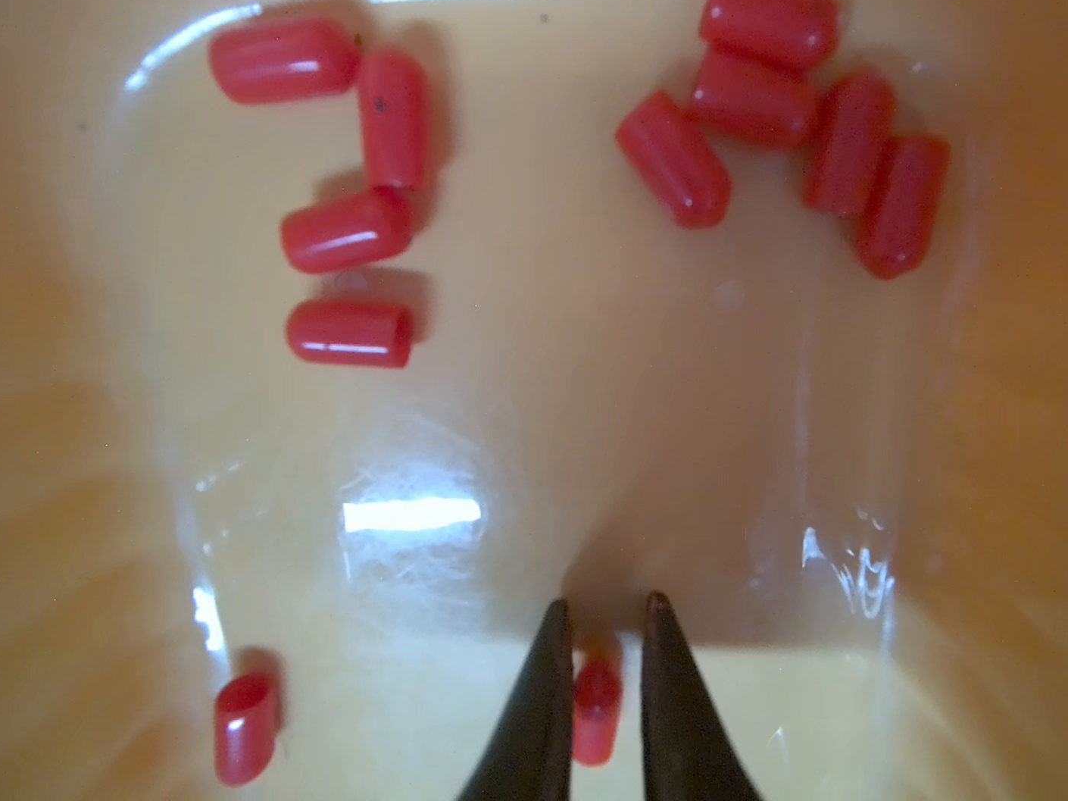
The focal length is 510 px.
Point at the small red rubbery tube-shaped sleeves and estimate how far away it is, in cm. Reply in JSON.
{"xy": [758, 95], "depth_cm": 7.1}
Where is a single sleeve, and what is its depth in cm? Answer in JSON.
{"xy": [595, 710], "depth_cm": 9.7}
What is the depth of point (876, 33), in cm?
7.0
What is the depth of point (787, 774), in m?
0.11
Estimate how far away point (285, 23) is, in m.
0.07
